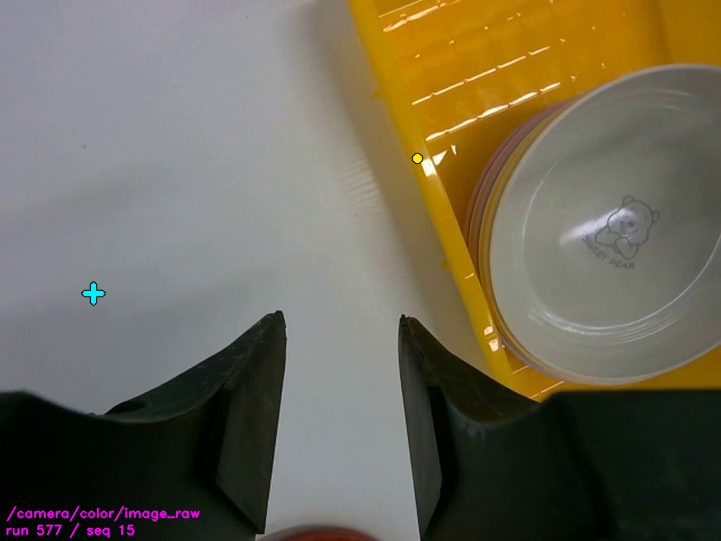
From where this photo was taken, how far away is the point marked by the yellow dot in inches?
10.0 in.
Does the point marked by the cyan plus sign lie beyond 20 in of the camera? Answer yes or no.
No.
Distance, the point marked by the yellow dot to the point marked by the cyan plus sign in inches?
9.0 in.
